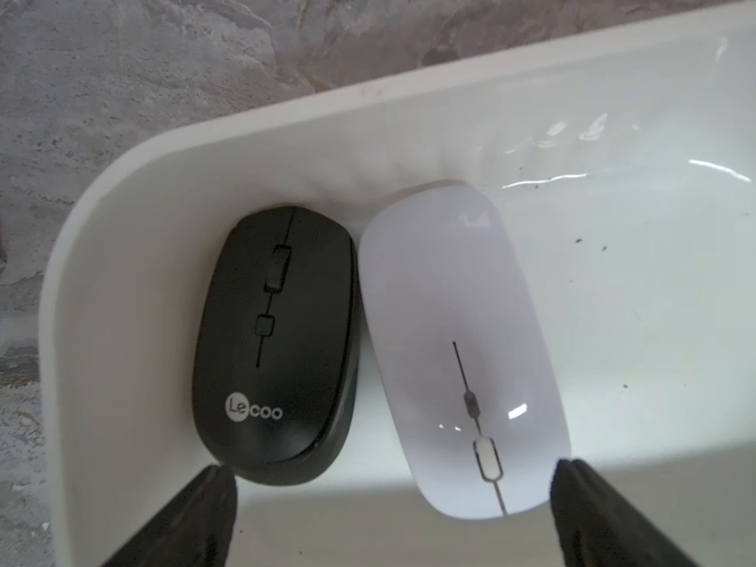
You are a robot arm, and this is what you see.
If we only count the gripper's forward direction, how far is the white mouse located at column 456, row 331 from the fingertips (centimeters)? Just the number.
4.1

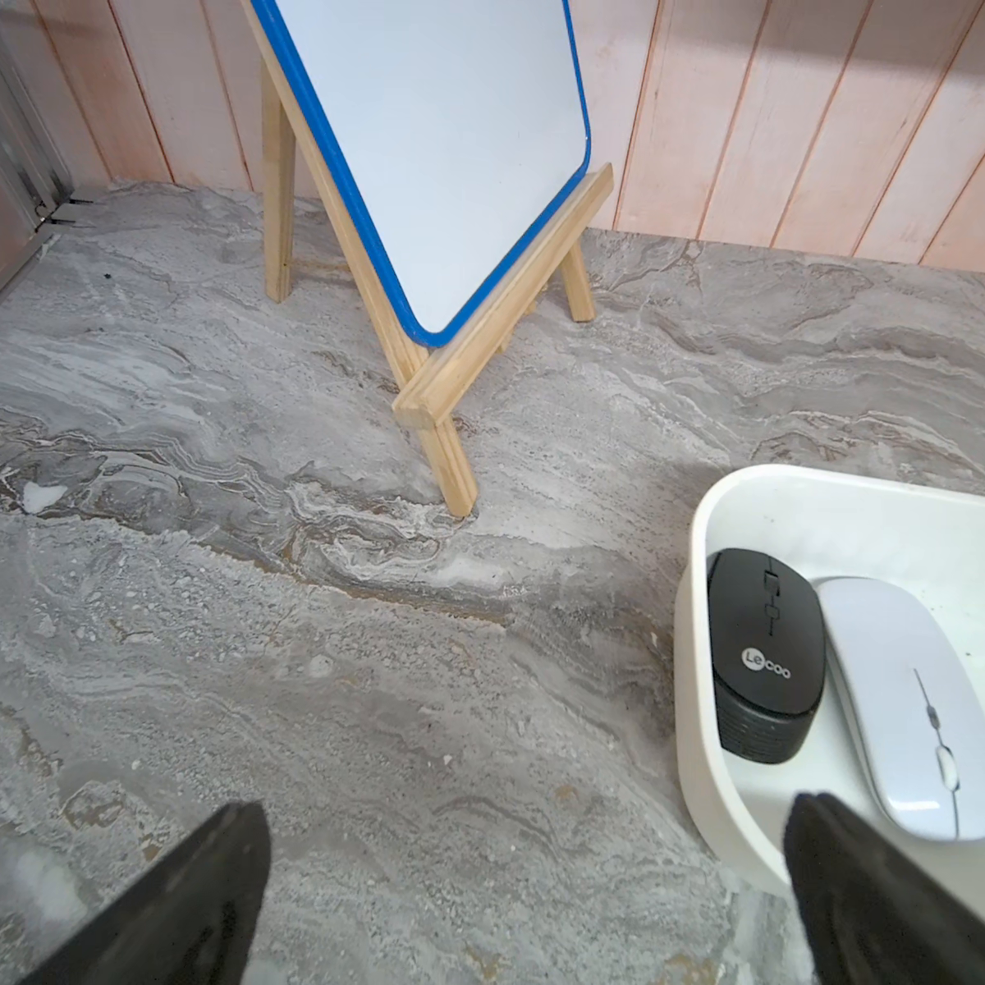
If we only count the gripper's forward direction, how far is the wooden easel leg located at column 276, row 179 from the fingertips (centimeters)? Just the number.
28.9

